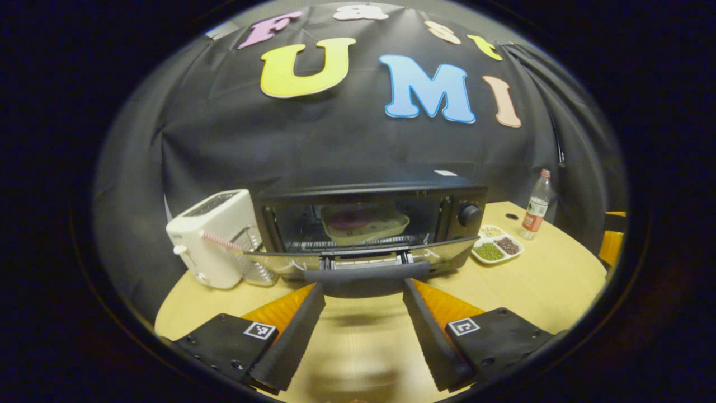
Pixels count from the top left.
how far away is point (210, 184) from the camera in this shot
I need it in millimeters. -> 515 millimeters.
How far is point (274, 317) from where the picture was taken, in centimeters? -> 8.0 centimeters.
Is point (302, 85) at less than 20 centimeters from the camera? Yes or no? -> No.
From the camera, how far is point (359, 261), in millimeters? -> 164 millimeters.
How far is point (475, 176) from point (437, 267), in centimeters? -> 52.7 centimeters.
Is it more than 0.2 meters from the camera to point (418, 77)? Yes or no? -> Yes.
